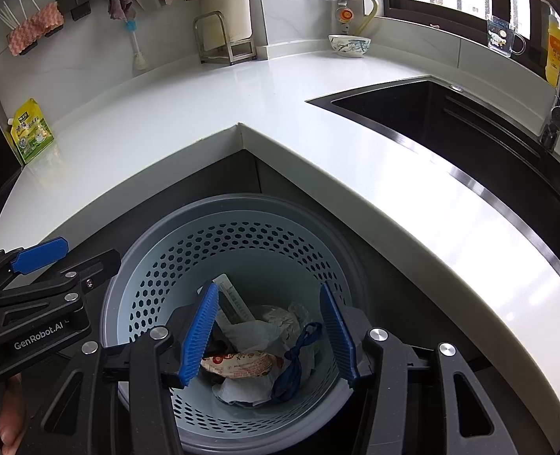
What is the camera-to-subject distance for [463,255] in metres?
0.123

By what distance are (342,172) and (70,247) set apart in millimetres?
298

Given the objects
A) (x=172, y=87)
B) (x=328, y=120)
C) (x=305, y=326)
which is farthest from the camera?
(x=172, y=87)

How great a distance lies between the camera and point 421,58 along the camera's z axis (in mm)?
453

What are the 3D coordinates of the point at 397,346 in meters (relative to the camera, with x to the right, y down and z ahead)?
(0.041, 0.041, 0.069)

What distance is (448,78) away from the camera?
0.421 m

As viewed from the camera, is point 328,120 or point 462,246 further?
point 328,120

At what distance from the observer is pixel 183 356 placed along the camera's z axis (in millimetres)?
67

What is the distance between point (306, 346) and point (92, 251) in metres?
0.336

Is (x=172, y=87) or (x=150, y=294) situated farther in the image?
(x=172, y=87)

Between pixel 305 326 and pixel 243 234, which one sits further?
pixel 305 326

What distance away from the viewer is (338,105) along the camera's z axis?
29.3 cm

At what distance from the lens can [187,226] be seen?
0.277m

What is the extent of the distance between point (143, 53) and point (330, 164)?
730 mm

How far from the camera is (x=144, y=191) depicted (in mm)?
234

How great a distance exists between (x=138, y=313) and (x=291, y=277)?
0.690ft

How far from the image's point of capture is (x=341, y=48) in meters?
0.493

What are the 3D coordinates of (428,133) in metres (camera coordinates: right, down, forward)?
(0.364, -0.229, 0.475)

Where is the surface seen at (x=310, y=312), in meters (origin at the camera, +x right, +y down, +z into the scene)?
(0.046, 0.125, 0.339)

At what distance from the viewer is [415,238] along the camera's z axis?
0.448ft

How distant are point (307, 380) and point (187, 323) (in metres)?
0.319

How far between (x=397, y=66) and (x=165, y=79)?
0.639 m

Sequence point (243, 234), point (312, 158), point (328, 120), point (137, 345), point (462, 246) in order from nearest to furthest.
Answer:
point (137, 345)
point (462, 246)
point (312, 158)
point (328, 120)
point (243, 234)
